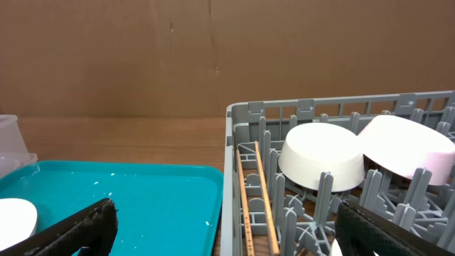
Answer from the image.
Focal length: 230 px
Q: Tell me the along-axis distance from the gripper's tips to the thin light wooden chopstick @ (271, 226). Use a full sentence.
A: Along where the gripper points, the separation between its tips and the thin light wooden chopstick @ (271, 226) is 0.120 m.
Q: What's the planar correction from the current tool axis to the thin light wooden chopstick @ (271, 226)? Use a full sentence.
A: For a straight-on approach to the thin light wooden chopstick @ (271, 226), shift the end effector 0.051 m to the right and 0.140 m down.
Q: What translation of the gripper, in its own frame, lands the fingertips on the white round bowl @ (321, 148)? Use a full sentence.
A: The fingertips will meet the white round bowl @ (321, 148) after a gripper-frame move of 0.121 m to the right, 0.076 m down and 0.184 m forward.
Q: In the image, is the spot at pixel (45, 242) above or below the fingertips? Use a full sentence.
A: In the image, the spot at pixel (45, 242) is below the fingertips.
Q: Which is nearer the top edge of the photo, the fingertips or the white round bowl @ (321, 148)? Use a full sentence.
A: The white round bowl @ (321, 148) is nearer the top of the photo than the fingertips.
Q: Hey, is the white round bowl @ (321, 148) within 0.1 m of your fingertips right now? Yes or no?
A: No.
